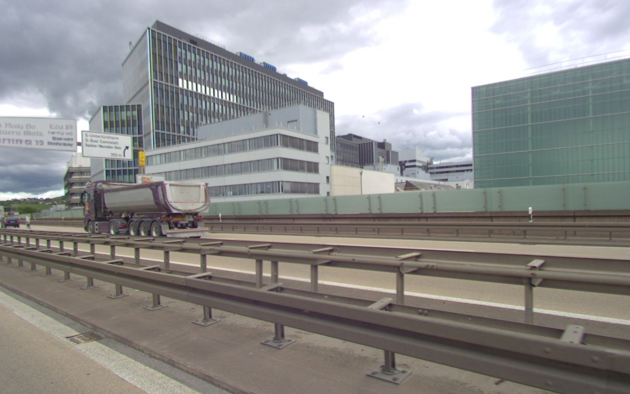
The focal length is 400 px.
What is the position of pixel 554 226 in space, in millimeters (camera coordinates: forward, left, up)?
(14967, -8810, -1079)

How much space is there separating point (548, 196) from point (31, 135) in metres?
37.2

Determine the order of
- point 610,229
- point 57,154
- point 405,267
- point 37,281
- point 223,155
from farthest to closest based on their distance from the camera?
point 223,155
point 57,154
point 610,229
point 37,281
point 405,267

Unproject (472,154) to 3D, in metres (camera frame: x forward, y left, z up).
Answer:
(45.67, -17.63, 4.63)

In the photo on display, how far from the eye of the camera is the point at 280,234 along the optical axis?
2349cm

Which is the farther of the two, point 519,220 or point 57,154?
point 57,154

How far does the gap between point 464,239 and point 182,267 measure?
1205 cm

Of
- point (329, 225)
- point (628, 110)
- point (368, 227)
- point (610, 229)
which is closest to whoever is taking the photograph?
point (610, 229)

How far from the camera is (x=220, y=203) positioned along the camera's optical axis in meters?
19.2

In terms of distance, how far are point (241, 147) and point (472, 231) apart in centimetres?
5392

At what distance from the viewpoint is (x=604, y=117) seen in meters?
39.6

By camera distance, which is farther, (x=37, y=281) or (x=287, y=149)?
(x=287, y=149)

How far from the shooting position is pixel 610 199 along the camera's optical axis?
15.0 metres

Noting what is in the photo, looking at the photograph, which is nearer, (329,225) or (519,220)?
(519,220)

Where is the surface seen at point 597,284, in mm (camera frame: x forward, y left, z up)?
(3756, -2608, -786)

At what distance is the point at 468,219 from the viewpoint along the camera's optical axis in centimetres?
1823

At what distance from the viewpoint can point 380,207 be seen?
2122 centimetres

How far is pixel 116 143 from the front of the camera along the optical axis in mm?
37807

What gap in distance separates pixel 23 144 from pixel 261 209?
21.5 meters

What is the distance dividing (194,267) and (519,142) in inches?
1695

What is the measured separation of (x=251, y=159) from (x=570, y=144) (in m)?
44.0

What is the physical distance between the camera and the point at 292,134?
217ft

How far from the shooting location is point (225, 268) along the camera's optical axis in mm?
8768
